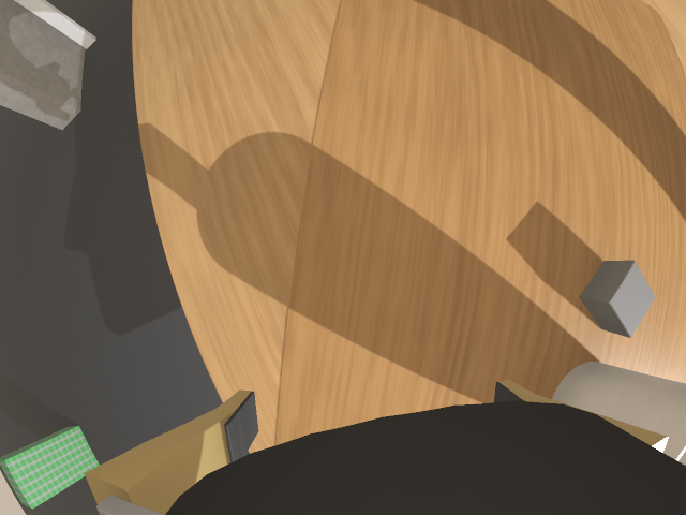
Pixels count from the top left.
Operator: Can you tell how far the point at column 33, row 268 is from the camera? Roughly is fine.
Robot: 97 centimeters
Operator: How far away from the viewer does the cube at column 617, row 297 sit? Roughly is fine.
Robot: 11 centimeters
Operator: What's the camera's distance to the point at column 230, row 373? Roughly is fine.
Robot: 17 centimeters
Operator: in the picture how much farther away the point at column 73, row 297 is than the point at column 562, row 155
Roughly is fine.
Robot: 77 centimeters
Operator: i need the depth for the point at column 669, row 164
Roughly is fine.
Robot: 13 centimeters
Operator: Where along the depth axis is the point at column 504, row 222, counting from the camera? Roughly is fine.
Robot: 15 centimeters
